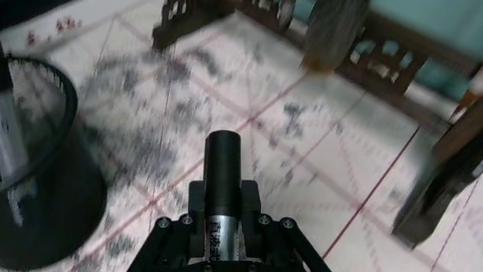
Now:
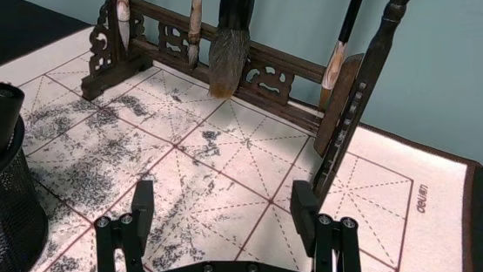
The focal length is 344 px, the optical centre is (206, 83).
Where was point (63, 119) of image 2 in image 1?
[130, 70]
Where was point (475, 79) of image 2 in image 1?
out of view
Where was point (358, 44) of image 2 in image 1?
out of view
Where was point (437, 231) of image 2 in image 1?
out of view
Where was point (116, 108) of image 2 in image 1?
[188, 64]
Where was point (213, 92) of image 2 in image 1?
[307, 64]
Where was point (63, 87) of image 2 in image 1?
[134, 33]
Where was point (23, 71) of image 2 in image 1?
[94, 10]
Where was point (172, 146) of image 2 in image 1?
[247, 120]
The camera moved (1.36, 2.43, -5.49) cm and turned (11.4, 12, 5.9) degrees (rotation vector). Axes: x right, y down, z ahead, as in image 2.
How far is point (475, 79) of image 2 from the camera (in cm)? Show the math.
Match in image 1: out of view, so can't triangulate
Depth ≈ 31.0 cm
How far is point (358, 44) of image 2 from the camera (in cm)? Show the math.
Match in image 1: out of view, so can't triangulate
Depth ≈ 34.8 cm
